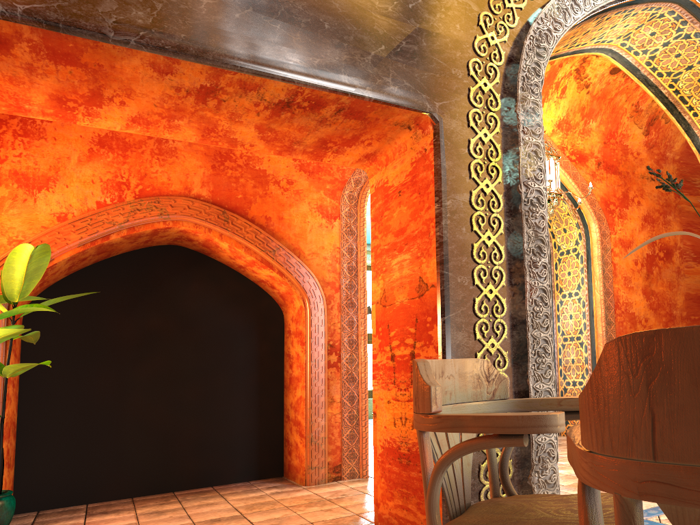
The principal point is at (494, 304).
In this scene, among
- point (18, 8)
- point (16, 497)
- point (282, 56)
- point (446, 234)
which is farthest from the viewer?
point (16, 497)

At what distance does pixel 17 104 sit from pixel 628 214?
25.2 ft

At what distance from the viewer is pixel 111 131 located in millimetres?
5429

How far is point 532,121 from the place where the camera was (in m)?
3.93

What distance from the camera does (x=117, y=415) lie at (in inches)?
232

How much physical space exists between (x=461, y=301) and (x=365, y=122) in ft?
4.29

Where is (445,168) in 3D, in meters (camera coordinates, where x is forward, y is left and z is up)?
(3.63, 0.30, 0.85)

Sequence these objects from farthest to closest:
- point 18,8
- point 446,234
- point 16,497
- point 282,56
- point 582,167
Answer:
point 582,167 → point 16,497 → point 446,234 → point 282,56 → point 18,8

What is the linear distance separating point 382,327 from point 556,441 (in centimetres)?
150

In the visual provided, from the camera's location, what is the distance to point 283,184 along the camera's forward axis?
246 inches

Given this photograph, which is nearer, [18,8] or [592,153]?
[18,8]

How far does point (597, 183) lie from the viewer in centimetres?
889

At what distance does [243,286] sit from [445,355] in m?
4.13

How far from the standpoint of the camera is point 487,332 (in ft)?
12.0

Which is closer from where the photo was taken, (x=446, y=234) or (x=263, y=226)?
(x=446, y=234)

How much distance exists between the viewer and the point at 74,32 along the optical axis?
263 centimetres

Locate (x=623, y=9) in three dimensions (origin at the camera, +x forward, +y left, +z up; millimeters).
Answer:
(5010, -1098, 2538)

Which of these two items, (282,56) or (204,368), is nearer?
(282,56)

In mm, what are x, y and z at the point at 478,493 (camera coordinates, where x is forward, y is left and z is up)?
(3506, 54, -1142)

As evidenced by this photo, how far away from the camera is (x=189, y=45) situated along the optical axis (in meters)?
2.88

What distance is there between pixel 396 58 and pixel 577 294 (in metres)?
5.92

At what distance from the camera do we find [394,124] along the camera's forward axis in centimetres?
375

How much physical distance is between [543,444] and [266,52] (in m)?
2.78
